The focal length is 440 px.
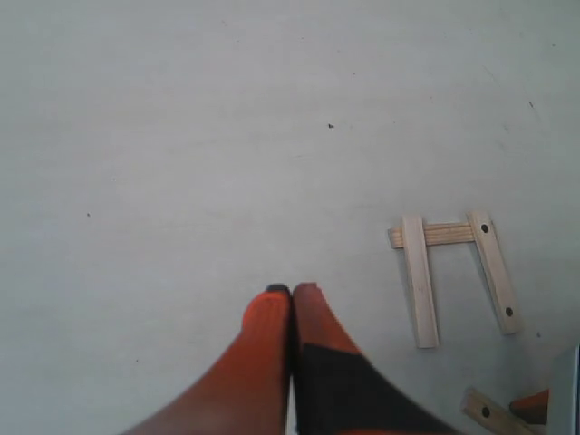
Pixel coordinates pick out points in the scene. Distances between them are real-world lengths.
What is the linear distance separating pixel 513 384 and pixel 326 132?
27.2cm

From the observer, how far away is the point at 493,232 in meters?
0.427

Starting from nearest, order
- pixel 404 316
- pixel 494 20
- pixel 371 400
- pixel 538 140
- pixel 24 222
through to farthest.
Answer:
pixel 371 400 < pixel 24 222 < pixel 404 316 < pixel 538 140 < pixel 494 20

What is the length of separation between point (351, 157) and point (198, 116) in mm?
146

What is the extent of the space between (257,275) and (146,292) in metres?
0.084

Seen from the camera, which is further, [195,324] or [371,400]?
[195,324]

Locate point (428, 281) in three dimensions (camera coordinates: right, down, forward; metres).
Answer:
(0.119, 0.072, 0.382)

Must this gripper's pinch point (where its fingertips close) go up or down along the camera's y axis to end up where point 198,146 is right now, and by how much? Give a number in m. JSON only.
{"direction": "up", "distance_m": 0.075}

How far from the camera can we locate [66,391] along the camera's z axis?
28.7 cm

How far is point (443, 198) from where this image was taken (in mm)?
438

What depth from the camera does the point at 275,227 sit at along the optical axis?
1.225 feet

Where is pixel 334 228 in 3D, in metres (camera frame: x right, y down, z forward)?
(0.040, 0.028, 0.389)

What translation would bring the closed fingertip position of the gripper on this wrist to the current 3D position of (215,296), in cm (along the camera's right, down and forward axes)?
(-5.7, 4.3, 21.7)

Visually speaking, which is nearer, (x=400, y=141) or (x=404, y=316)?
(x=404, y=316)

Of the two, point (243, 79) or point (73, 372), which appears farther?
point (243, 79)

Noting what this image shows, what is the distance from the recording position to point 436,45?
523 millimetres

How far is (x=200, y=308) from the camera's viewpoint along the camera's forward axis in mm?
330

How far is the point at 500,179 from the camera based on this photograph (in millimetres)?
469

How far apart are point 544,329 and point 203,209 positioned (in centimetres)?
32.5

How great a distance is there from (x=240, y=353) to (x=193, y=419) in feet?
0.068

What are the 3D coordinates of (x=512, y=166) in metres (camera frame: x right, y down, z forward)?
(0.240, -0.033, 0.482)

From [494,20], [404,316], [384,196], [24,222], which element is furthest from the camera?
[494,20]

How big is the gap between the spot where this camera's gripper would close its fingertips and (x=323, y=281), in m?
0.252

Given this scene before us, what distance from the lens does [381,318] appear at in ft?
1.210

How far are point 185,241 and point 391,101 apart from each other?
0.261 meters

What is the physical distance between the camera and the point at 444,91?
49.7 cm

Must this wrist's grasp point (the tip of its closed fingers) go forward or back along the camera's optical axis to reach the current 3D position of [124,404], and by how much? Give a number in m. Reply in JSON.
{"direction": "forward", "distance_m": 0.174}
